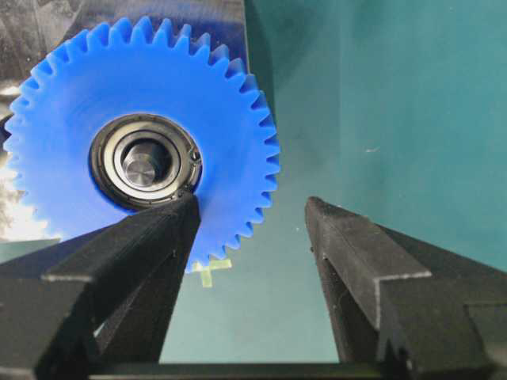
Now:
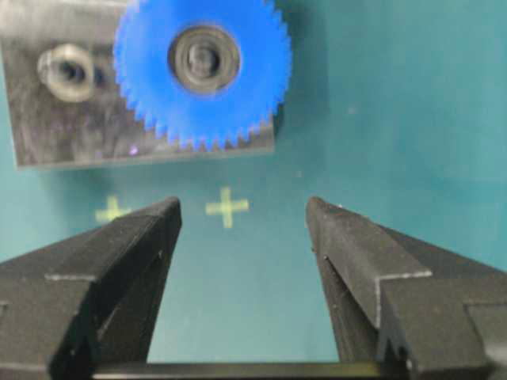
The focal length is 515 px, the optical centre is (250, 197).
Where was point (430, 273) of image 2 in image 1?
on the gripper
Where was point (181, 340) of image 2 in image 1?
out of view
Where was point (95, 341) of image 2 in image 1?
on the gripper
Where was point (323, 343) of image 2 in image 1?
out of view
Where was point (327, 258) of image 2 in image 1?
on the gripper
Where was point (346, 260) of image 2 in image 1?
on the gripper
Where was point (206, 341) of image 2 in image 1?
out of view
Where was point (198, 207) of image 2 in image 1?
hidden
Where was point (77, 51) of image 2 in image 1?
out of view
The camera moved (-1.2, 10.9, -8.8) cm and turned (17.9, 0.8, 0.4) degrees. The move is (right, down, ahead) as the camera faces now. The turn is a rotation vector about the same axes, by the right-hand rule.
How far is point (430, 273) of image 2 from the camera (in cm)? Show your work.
Same point in image 1: it moves with the camera, so can't triangulate
Depth: about 9.1 cm
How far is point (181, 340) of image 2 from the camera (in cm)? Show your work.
Same point in image 1: out of view, so can't triangulate
Depth: about 33.9 cm
